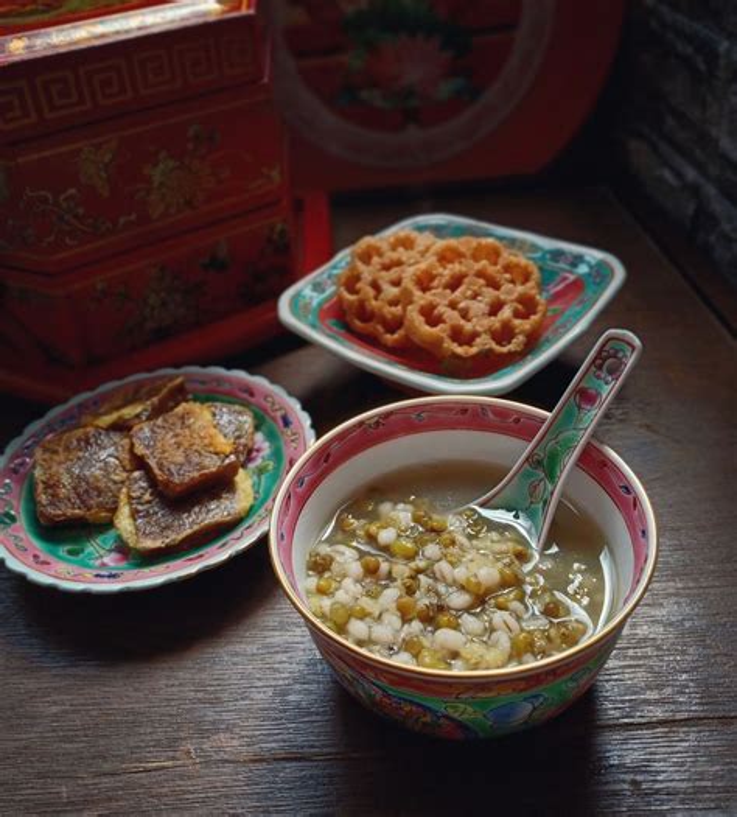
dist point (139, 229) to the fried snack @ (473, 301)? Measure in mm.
around 144 millimetres
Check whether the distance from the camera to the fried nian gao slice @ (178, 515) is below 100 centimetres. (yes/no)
yes
